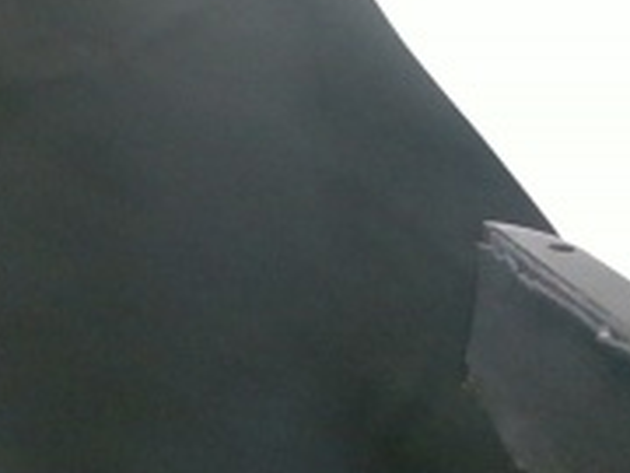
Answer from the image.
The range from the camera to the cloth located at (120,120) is 18.5 cm.
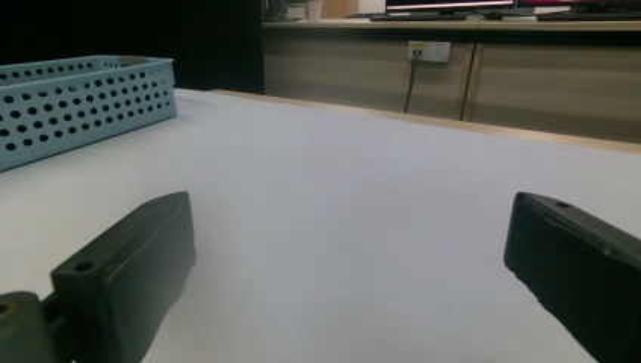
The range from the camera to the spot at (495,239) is 22.9 cm.
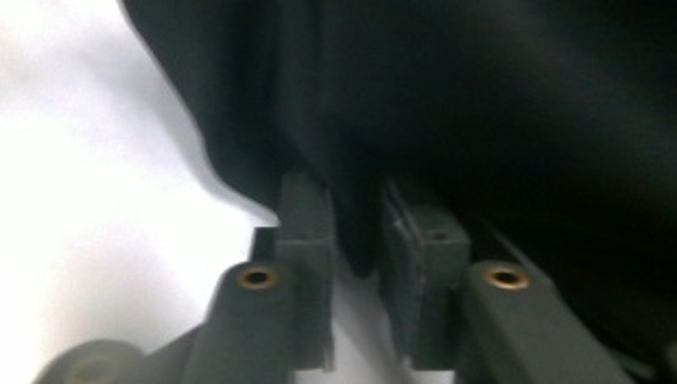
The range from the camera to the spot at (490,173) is 9.7 cm.
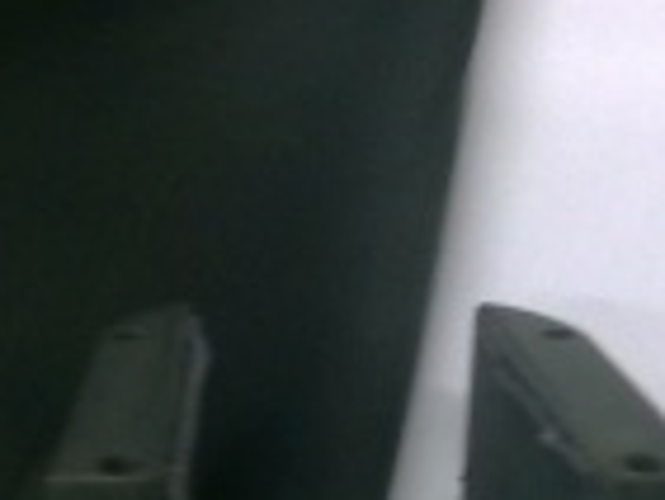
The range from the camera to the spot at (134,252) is 12.6 cm.
